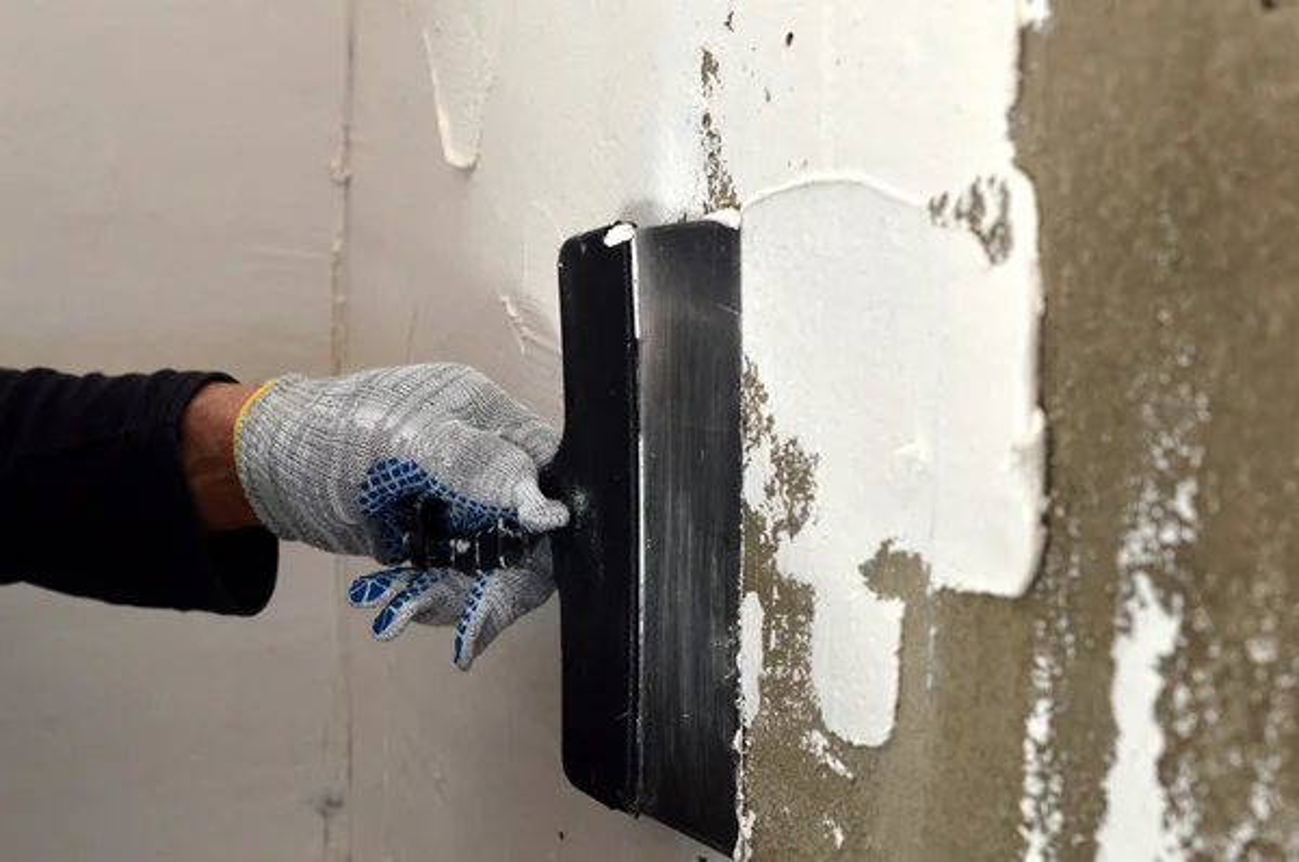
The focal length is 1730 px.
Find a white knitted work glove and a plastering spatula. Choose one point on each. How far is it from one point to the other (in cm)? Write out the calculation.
White knitted work glove: at (392, 460), depth ≈ 98.2 cm
Plastering spatula: at (652, 520), depth ≈ 91.2 cm
Gap in the image plane ≈ 15.0 cm
Depth gap = 98.2 − 91.2 = 7.0 cm
Total distance = √(gap in the image plane² + depth gap²) = √(15.0² + 7.0²) = 16.6 cm
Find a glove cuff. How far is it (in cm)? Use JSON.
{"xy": [269, 453], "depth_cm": 101.1}
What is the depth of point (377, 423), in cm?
99.4
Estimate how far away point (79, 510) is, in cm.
103.8
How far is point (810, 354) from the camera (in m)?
0.836
